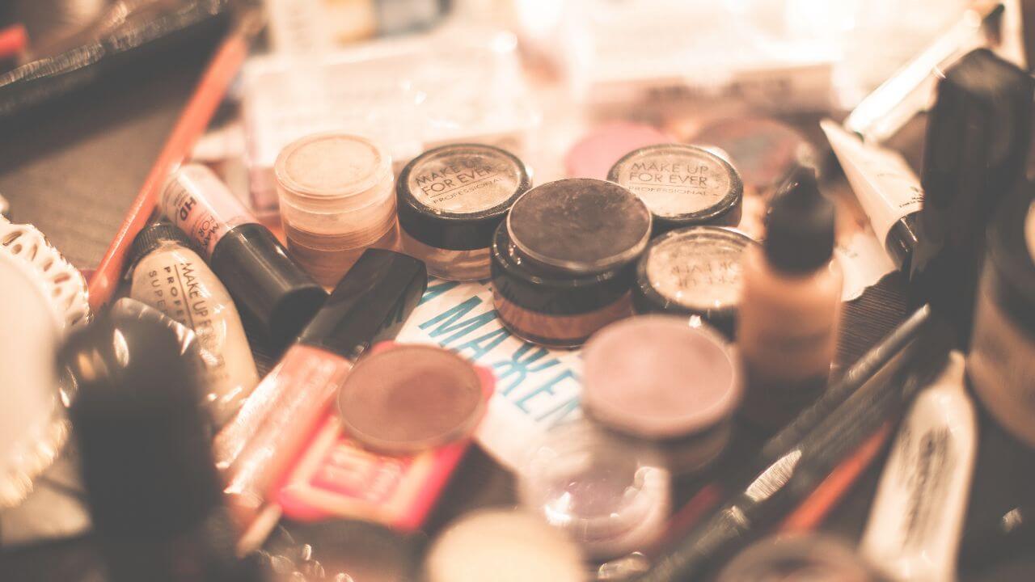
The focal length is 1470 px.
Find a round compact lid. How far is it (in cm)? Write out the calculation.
Position in the image: (660, 377)
Endpoints: (585, 371), (740, 383)
Size in the image = √((740 − 585)² + (383 − 371)²) = 155 px
Actual size ≈ 4.1 cm
Depth = focal length × actual size ÷ size in the image = 1470 × 4.1 ÷ 155 = 38.9 cm
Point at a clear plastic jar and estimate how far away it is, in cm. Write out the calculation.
Position in the image: (335, 202)
Endpoints: (332, 132), (336, 282)
Size in the image = √((336 − 332)² + (282 − 132)²) = 150 px
Actual size ≈ 4.6 cm
Depth = focal length × actual size ÷ size in the image = 1470 × 4.6 ÷ 150 = 45.1 cm
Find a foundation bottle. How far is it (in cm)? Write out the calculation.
Position in the image: (789, 305)
Endpoints: (776, 424), (805, 168)
Size in the image = √((805 − 776)² + (424 − 168)²) = 258 px
Actual size ≈ 6.7 cm
Depth = focal length × actual size ÷ size in the image = 1470 × 6.7 ÷ 258 = 38.2 cm
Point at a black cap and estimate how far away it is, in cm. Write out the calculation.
Position in the image: (140, 429)
Endpoints: (113, 313), (165, 538)
Size in the image = √((165 − 113)² + (538 − 313)²) = 231 px
Actual size ≈ 5.2 cm
Depth = focal length × actual size ÷ size in the image = 1470 × 5.2 ÷ 231 = 33.1 cm
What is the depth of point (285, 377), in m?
0.416
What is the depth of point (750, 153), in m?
0.509
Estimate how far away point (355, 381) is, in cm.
41.1
